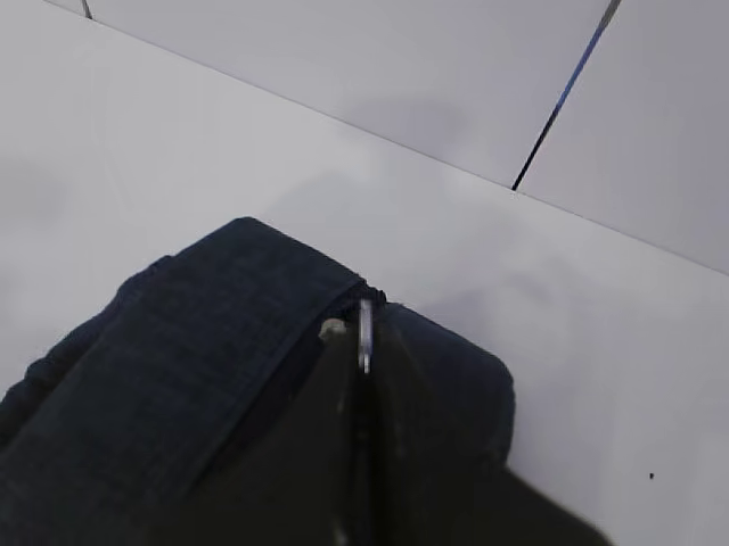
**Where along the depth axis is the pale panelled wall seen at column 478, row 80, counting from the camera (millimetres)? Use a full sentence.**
Along the camera's viewing axis, the pale panelled wall seen at column 478, row 80 is 380 millimetres out.

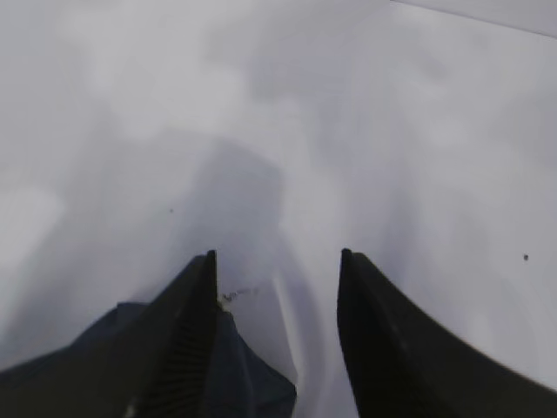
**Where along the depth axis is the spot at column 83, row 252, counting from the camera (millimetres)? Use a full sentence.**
Along the camera's viewing axis, the spot at column 83, row 252 is 292 millimetres out.

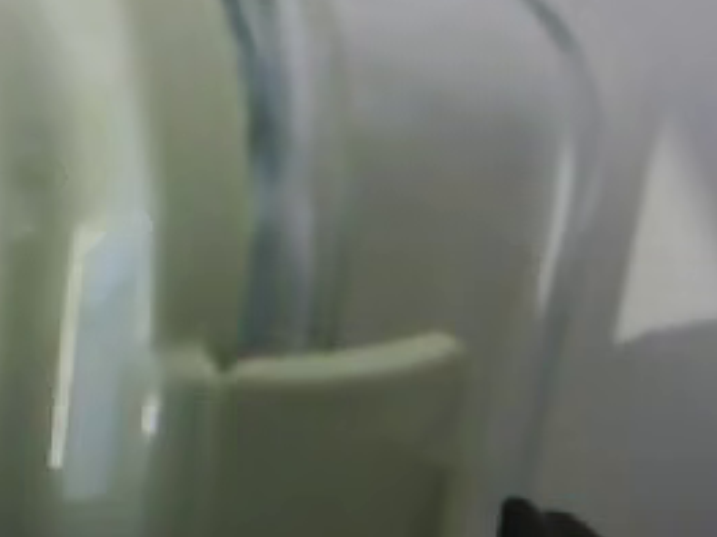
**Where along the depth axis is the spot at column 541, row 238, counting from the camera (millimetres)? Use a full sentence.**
Along the camera's viewing axis, the spot at column 541, row 238 is 134 millimetres out.

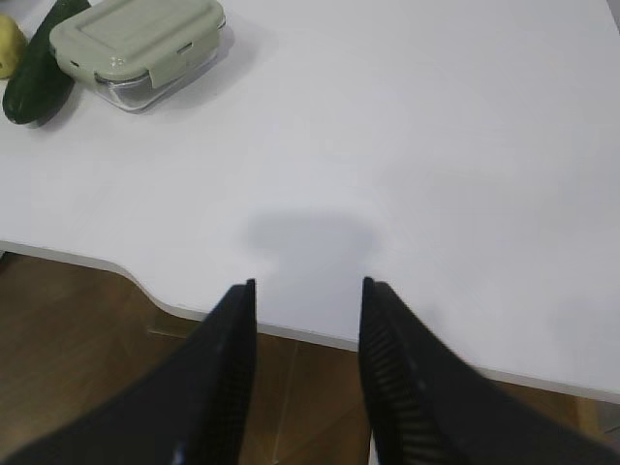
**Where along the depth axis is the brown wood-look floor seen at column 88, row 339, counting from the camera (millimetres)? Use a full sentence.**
Along the camera's viewing axis, the brown wood-look floor seen at column 88, row 339 is 1177 millimetres out.

